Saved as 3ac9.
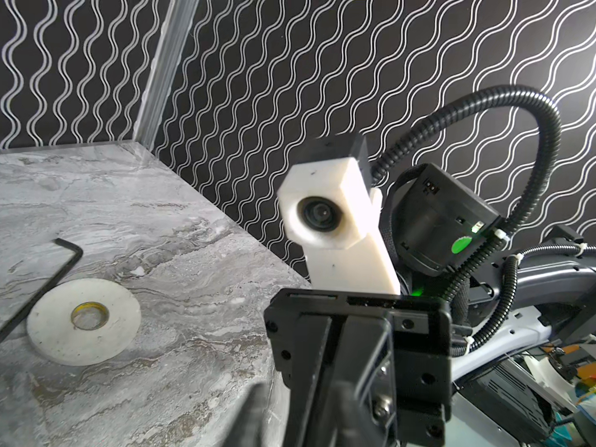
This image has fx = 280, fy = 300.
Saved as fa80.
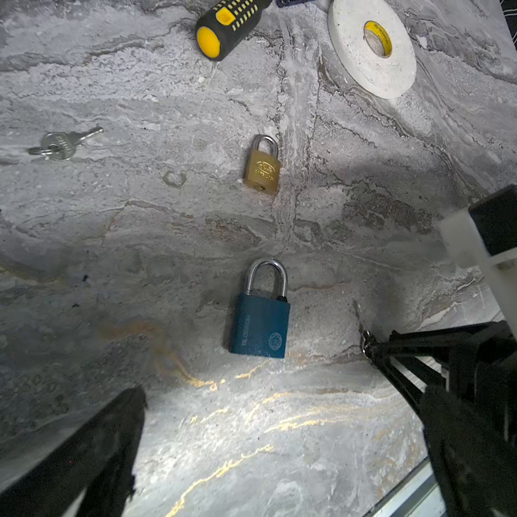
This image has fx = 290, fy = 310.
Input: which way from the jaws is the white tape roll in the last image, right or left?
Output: right
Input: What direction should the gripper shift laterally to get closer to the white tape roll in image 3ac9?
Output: left
